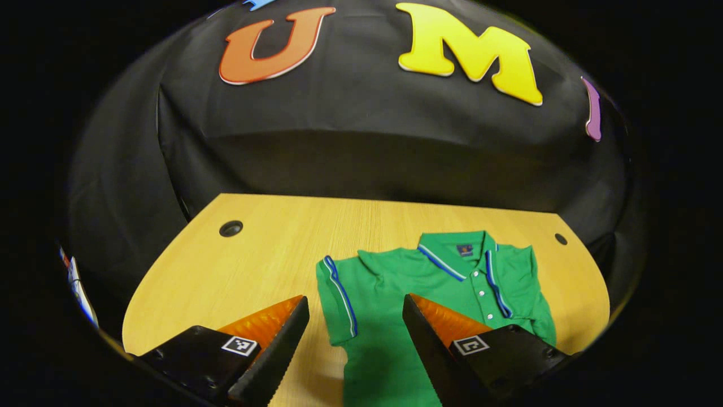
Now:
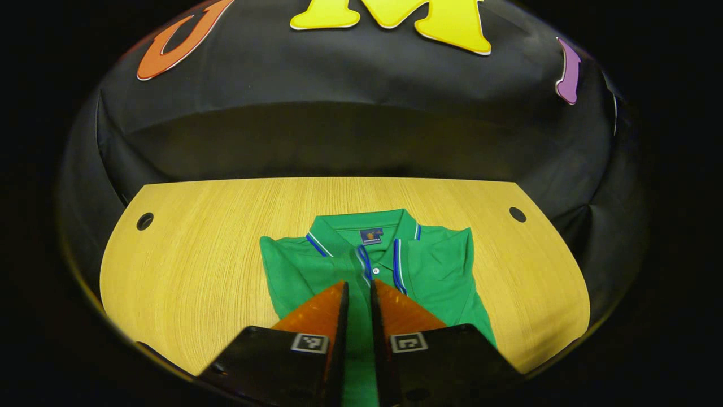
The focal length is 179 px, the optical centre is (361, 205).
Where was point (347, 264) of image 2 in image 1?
[454, 270]
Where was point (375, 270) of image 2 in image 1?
[475, 273]
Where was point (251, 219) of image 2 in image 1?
[361, 233]
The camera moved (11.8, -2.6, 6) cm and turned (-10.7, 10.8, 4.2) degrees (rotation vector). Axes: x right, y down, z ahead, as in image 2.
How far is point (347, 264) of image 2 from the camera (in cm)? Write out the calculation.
In image 1: (454, 270)
Lens distortion: too large to triangulate
Depth by eye ≈ 21.0 cm
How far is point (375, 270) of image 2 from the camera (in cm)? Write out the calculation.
In image 1: (475, 273)
Lens distortion: too large to triangulate
Depth by eye ≈ 20.8 cm
